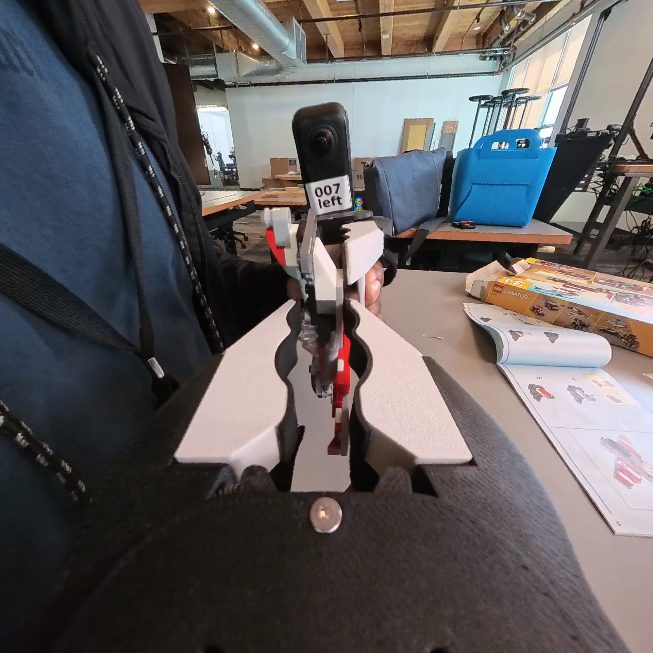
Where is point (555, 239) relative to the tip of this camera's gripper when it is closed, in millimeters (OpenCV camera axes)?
(827, -298, 834)

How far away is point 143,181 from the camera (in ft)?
0.604

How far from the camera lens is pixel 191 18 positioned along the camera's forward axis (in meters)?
4.278

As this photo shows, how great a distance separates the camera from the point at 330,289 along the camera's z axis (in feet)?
0.416

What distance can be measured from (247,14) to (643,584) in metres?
5.284

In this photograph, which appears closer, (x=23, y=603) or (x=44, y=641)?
(x=44, y=641)

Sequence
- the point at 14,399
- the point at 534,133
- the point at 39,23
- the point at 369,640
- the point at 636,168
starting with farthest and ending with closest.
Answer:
the point at 636,168 > the point at 534,133 > the point at 39,23 > the point at 14,399 > the point at 369,640

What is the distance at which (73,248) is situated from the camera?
0.451ft

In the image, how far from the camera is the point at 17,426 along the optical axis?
10.7 cm

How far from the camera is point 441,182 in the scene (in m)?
1.197

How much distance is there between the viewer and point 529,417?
0.969ft

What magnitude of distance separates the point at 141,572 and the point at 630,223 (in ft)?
12.969

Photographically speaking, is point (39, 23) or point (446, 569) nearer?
point (446, 569)

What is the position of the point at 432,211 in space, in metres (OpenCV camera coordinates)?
(0.438, -0.475, 1.133)

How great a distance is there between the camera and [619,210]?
2010 mm

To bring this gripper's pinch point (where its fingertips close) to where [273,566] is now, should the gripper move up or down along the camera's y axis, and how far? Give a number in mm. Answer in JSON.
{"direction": "down", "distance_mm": 53}

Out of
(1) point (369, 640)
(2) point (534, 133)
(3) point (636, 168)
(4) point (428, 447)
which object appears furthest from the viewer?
(3) point (636, 168)

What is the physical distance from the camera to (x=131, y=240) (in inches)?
6.43

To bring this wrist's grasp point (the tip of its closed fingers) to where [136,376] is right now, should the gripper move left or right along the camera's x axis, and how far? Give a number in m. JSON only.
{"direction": "left", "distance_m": 0.115}

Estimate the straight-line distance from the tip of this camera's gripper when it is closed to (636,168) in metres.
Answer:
2.925

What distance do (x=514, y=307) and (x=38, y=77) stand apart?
59.7 centimetres

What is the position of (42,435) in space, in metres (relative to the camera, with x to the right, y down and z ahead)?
(-0.123, 0.047, 0.119)

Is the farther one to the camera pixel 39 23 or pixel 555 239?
pixel 555 239

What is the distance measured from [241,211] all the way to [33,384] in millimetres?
2155

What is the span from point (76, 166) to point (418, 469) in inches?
7.90

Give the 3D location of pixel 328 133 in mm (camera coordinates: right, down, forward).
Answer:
(1, -154, 219)

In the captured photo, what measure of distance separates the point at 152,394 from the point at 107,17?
0.237 metres
